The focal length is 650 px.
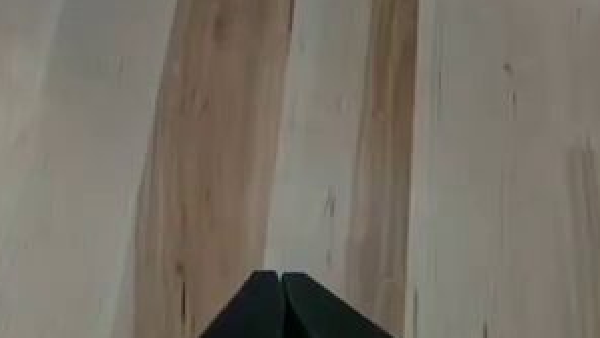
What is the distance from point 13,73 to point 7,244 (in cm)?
6.7

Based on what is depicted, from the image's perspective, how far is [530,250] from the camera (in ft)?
0.685

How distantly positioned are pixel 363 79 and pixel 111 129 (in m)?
0.089

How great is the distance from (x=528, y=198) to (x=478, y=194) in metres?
0.015

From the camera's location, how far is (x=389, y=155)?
0.221m

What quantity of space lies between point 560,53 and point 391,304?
107 mm

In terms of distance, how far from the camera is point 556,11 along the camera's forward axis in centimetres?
24.4

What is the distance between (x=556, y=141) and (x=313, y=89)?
3.19 inches

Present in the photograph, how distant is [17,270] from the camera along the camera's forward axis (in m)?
0.202

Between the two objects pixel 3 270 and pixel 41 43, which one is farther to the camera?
pixel 41 43

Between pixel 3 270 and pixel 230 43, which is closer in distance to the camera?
pixel 3 270

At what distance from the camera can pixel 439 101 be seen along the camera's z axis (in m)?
0.229

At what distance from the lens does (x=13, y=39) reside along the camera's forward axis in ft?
0.780

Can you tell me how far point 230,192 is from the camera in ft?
0.703

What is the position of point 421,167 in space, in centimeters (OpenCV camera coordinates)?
(3.9, 0.0, 21.9)

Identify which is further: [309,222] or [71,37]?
[71,37]

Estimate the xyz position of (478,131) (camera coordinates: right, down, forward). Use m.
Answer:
(0.058, -0.012, 0.225)

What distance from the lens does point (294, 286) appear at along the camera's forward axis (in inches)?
3.89

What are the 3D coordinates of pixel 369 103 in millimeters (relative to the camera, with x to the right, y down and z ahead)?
(23, -22, 228)

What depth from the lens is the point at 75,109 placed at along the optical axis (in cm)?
22.6

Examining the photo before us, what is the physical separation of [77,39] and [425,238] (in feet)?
0.472
